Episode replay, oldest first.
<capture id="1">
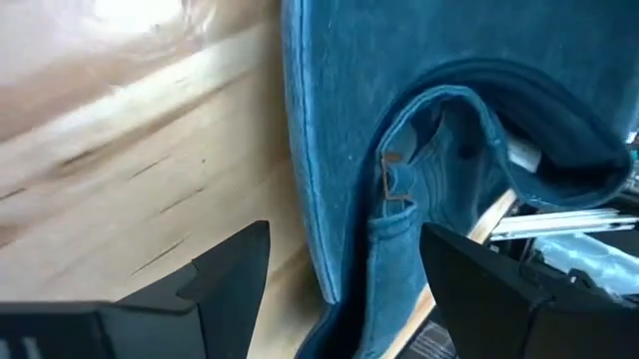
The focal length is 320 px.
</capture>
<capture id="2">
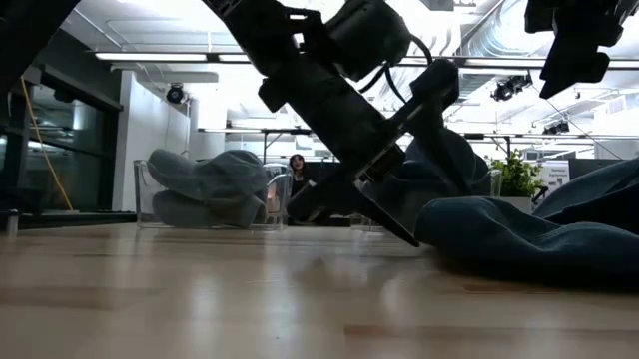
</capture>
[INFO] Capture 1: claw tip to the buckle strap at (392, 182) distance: 0.030 meters.
